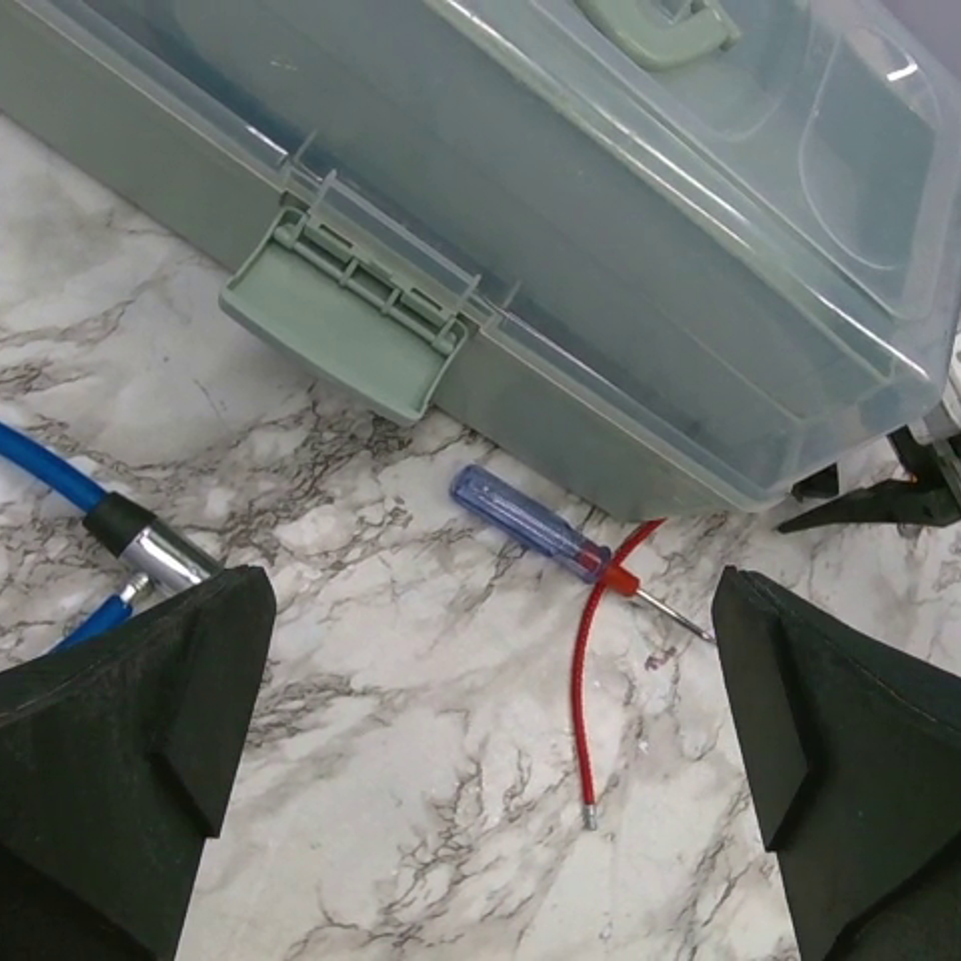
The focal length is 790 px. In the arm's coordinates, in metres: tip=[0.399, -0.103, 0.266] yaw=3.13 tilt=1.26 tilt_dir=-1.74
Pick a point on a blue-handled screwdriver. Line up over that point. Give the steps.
Blue-handled screwdriver: pixel (491, 499)
Spot straight below the gripper: (273, 698)
Gap right in the image ≈ 0.100 m
Gap up in the image ≈ 0.106 m
Image right, in the arm's axes = (cos(yaw), sin(yaw)) = (cos(3.13), sin(3.13)) = (-1.000, 0.012)
Image up, in the arm's axes = (-sin(yaw), cos(yaw)) = (-0.012, -1.000)
Move = gap right * image right + gap up * image up = 0.100 * (-1.000, 0.012) + 0.106 * (-0.012, -1.000) = (-0.101, -0.105) m
Target = tip + move = (0.399, -0.103) + (-0.101, -0.105) = (0.298, -0.208) m
Distance to move = sqrt((-0.101)^2 + (-0.105)^2) = 0.146 m
Lined up before the move (within 0.02 m)? 0.146 >= 0.02, so no
